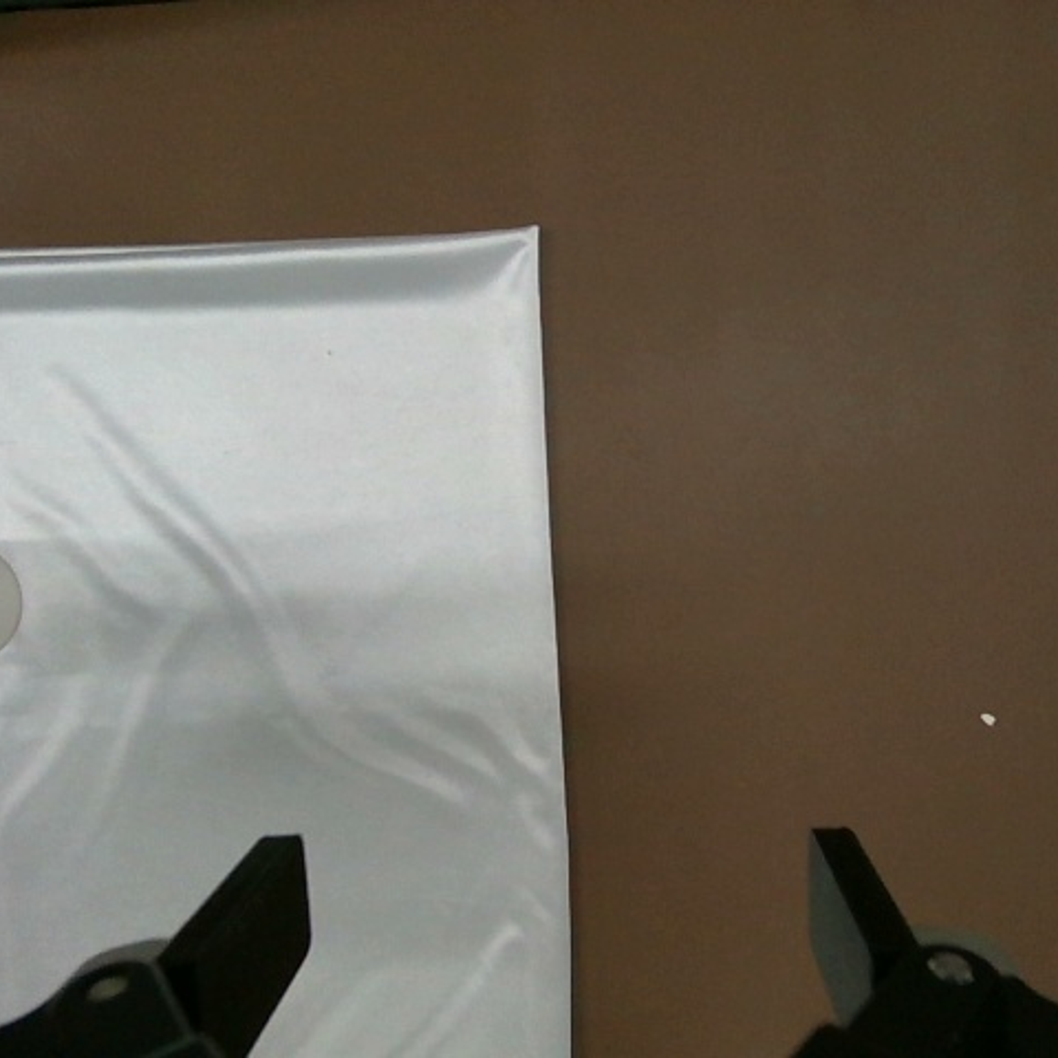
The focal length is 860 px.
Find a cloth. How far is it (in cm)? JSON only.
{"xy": [247, 463], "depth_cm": 59.5}
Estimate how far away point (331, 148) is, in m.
0.582
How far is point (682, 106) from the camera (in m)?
0.577
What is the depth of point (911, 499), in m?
0.591
